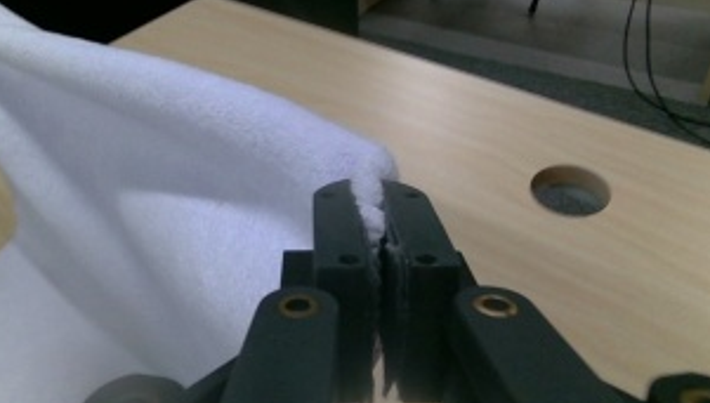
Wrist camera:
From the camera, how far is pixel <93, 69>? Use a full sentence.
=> From where the picture was taken, pixel <93, 69> is about 0.177 meters away.
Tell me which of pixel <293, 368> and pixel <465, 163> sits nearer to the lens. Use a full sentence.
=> In the comparison between pixel <293, 368> and pixel <465, 163>, the closer to the camera is pixel <293, 368>.
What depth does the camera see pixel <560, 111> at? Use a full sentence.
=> The range from the camera to pixel <560, 111> is 0.409 meters.
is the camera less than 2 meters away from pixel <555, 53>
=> yes
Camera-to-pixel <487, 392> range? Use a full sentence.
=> Relative to the camera, pixel <487, 392> sits at a depth of 0.062 meters.
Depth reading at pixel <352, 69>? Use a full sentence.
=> The camera is separated from pixel <352, 69> by 0.491 meters.
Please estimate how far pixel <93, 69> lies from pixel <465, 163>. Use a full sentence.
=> As the crow flies, pixel <93, 69> to pixel <465, 163> is 0.270 meters.
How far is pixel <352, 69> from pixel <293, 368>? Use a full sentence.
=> From pixel <352, 69> to pixel <293, 368> it is 0.457 meters.
